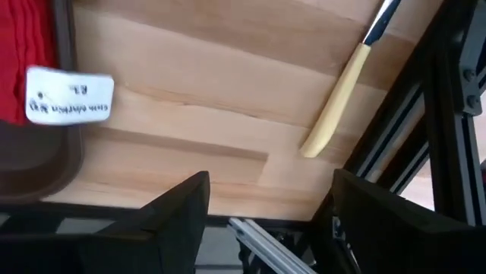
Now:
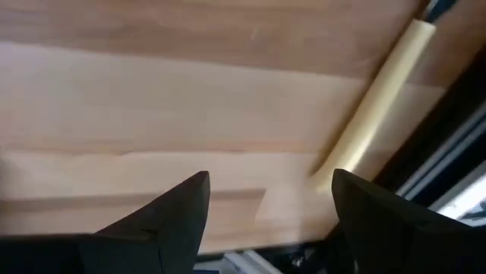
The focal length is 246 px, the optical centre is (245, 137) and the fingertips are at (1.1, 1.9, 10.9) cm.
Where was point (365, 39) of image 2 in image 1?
[334, 50]
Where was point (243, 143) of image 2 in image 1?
[258, 110]
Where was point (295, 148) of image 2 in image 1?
[289, 121]
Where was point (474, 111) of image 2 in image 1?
[397, 109]
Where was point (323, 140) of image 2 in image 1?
[308, 118]
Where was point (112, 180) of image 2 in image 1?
[172, 124]
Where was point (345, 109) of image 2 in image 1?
[322, 96]
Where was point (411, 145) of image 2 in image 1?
[366, 134]
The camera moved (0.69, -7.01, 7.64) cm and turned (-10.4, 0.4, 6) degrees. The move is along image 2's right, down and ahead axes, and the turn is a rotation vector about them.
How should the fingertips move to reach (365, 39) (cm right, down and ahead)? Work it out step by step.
Match in image 1: (334, 50)
Lens distortion: small
Without the rotation = (334, 50) rotated by (10.4, -0.4, -6) degrees = (327, -14)
Disparity in y = -14 − 39 = -53 px
Pixels from centre = -14 − 137 = -151 px
Depth = (focal length × move down − pixels from centre × move ahead) ÷ disparity = (246 × (-7.01) − (-151) × 7.64) ÷ (-53) = (-1724.46 − (-1153.64)) ÷ (-53) = -570.82 ÷ (-53) = 10.8 cm
Right of the camera = (x − centre x) × depth ÷ focal length = (365 − 245) × 10.8 ÷ 246 = 5.3 cm
Down from the camera = (y − centre y) × depth ÷ focal length = (39 − 137) × 10.8 ÷ 246 = -4.3 cm
Offset = (right, down, depth) − fingertips = (5.3, -4.3, 10.8) − (1.1, 1.9, 10.9) = (4.2, -6.2, -0.1) cm
If I closed now, would that point be between the fingertips? no
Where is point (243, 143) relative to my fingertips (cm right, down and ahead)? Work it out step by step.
Match in image 1: (258, 110)
Lens distortion: small
Without the rotation = (258, 110) rotated by (10.4, -0.4, -6) degrees = (251, 62)
Disparity in y = 62 − 143 = -81 px
Pixels from centre = 62 − 137 = -75 px
Depth = (focal length × move down − pixels from centre × move ahead) ÷ disparity = (246 × (-7.01) − (-75) × 7.64) ÷ (-81) = (-1724.46 − (-573)) ÷ (-81) = -1151.46 ÷ (-81) = 14.2 cm
Right of the camera = (x − centre x) × depth ÷ focal length = (243 − 245) × 14.2 ÷ 246 = -0.1 cm
Down from the camera = (y − centre y) × depth ÷ focal length = (143 − 137) × 14.2 ÷ 246 = 0.3 cm
Offset = (right, down, depth) − fingertips = (-0.1, 0.3, 14.2) − (1.1, 1.9, 10.9) = (-1.2, -1.6, 3.3) cm
If I closed now, would that point be between the fingertips? no
